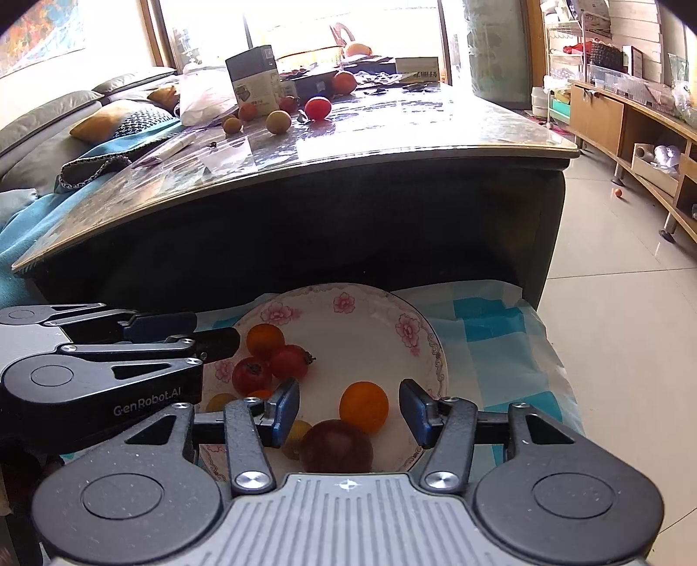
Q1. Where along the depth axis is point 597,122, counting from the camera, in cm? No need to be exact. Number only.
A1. 93

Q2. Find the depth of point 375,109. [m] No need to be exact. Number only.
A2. 0.32

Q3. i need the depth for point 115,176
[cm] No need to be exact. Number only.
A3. 45

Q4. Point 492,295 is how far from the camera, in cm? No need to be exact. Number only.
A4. 26

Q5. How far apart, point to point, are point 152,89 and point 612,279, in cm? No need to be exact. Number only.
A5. 227

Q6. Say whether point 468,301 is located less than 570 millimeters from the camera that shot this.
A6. yep

